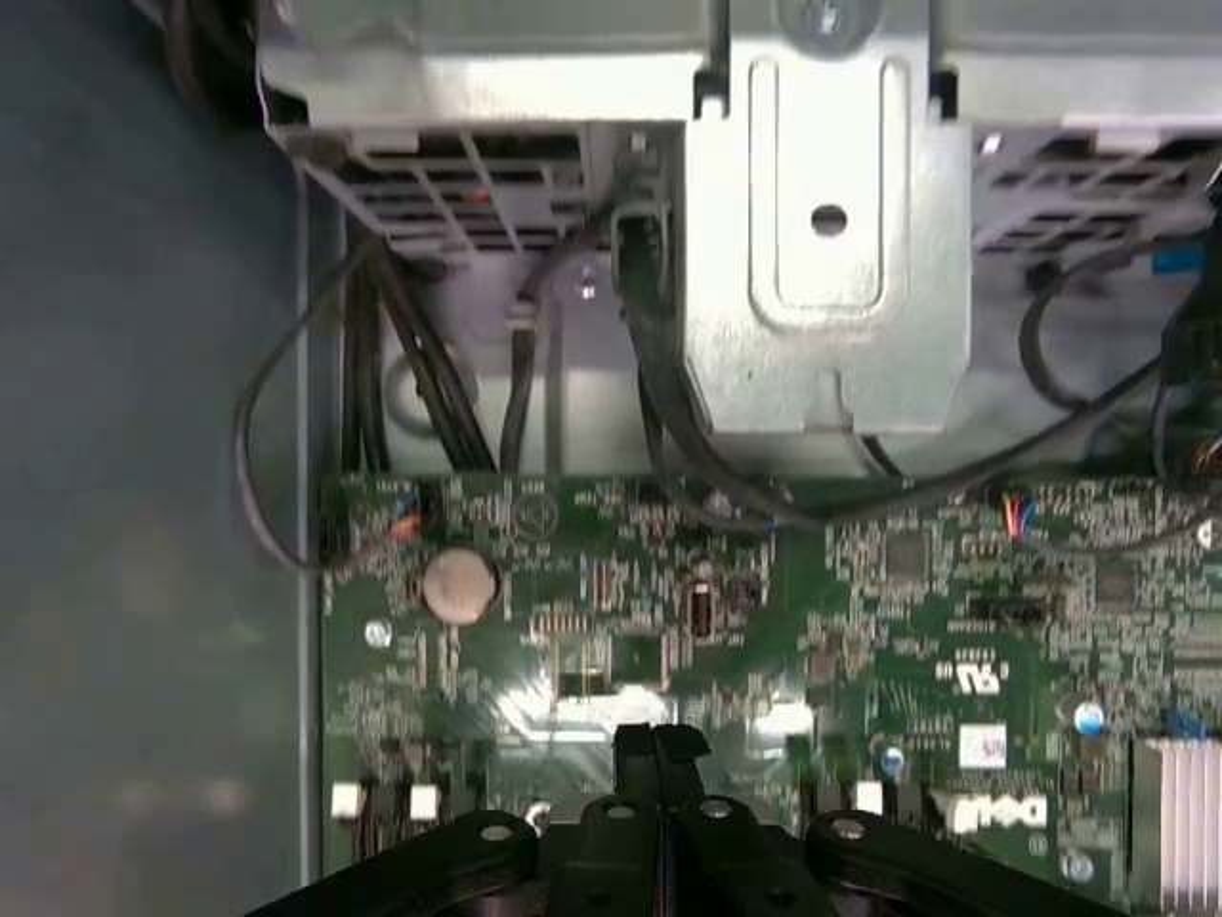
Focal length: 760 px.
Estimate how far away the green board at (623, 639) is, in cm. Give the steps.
Actual size ≈ 23.6 cm
Endpoints: (327, 596), (1166, 718)
Size in pixels = sqrt((1166 - 327)^2 + (718 - 596)^2) = 848 px
Depth = focal length * actual size / size in pixels = 760 * 23.6 / 848 = 21.2 cm
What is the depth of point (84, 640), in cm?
12.0
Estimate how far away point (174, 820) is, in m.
0.147
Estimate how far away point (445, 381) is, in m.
0.218
